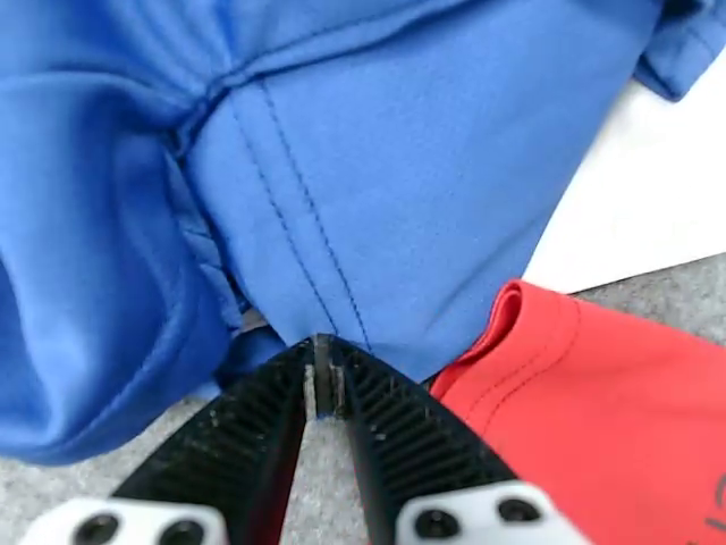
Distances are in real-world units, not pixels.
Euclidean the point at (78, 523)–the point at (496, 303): 91 mm
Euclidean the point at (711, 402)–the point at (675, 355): 18 mm
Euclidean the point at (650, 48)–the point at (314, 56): 77 mm
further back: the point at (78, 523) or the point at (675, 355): the point at (675, 355)
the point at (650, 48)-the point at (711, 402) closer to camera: the point at (650, 48)
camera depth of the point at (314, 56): 82 mm
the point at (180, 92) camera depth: 83 mm
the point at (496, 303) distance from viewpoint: 120 mm
